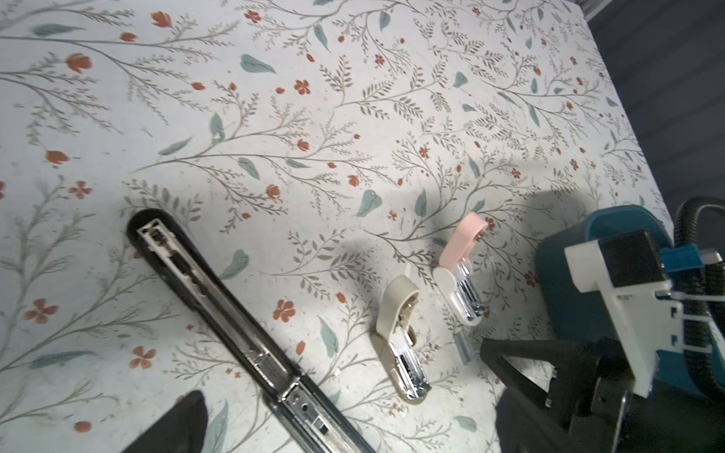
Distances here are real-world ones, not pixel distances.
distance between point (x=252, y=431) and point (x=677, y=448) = 24.9 cm
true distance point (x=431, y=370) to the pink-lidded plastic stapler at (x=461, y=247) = 10.7 cm
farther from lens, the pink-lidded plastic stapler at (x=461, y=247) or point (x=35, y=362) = the pink-lidded plastic stapler at (x=461, y=247)
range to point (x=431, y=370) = 26.3 cm
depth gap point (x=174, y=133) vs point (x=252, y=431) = 3.6 cm
